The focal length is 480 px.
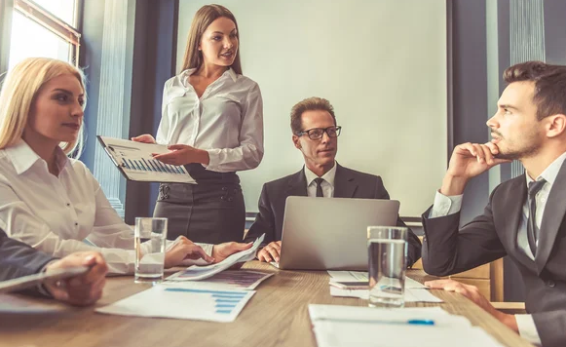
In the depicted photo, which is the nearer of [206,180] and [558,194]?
[558,194]

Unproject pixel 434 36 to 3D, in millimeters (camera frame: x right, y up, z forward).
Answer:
(961, 865, 3028)

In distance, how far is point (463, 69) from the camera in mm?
3001

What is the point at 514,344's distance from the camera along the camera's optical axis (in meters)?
0.58

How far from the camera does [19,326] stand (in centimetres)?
62

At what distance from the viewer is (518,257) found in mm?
1454

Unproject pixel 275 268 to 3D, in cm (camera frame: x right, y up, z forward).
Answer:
(-2, -27, 136)

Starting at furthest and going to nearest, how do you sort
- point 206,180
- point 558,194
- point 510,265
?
point 510,265, point 206,180, point 558,194

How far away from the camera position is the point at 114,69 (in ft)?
10.1

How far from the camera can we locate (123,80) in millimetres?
3064

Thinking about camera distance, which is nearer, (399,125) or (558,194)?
(558,194)

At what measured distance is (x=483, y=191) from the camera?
2926 mm

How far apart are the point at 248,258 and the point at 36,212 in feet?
1.81

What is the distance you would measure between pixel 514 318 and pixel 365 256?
40cm

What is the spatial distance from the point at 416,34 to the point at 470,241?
1.82 metres

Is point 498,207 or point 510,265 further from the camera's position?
point 510,265

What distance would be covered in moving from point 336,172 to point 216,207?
22.7 inches

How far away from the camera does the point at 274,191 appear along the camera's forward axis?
2103 millimetres

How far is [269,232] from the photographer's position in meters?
1.95

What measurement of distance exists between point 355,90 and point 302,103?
785 mm

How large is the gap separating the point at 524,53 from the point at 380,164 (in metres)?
1.04

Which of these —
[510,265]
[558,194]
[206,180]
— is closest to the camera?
[558,194]

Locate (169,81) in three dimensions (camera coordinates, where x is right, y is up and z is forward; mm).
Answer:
(-501, 408, 2117)
